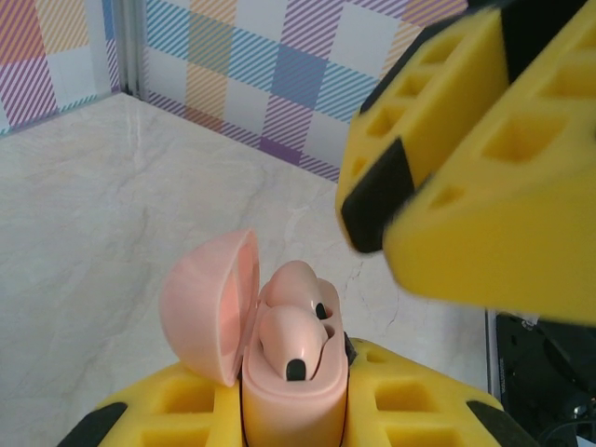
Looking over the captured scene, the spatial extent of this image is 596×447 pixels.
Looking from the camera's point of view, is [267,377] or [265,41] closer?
[267,377]

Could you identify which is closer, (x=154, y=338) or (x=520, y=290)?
(x=520, y=290)

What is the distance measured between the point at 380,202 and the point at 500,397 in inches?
16.21

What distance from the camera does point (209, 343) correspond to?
0.197 ft

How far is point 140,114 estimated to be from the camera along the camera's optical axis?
65.1 cm

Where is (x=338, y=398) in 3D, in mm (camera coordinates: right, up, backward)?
(8, -30, -62)

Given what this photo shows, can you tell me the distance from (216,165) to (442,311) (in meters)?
0.396

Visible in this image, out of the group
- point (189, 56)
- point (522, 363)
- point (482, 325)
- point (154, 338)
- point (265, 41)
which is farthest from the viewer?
point (189, 56)

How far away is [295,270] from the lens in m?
0.090

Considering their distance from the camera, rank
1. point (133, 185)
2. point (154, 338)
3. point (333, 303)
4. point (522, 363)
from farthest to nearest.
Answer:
point (133, 185)
point (522, 363)
point (154, 338)
point (333, 303)

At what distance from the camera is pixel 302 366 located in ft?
0.208

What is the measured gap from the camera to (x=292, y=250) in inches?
19.05

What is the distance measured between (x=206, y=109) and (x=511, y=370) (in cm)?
66.6

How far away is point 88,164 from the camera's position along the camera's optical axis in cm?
51.7

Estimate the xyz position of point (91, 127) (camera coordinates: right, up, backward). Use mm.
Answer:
(-325, 158, -587)

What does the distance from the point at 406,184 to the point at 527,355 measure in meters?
0.410

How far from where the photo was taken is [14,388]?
0.957 feet

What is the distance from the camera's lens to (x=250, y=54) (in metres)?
0.643

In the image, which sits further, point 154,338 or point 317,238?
point 317,238

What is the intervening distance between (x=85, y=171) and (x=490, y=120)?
0.548 meters

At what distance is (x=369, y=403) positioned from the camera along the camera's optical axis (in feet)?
0.198

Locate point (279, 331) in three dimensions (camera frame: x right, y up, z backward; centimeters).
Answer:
(-0.2, -2.0, -6.8)

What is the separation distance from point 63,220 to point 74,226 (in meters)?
0.018
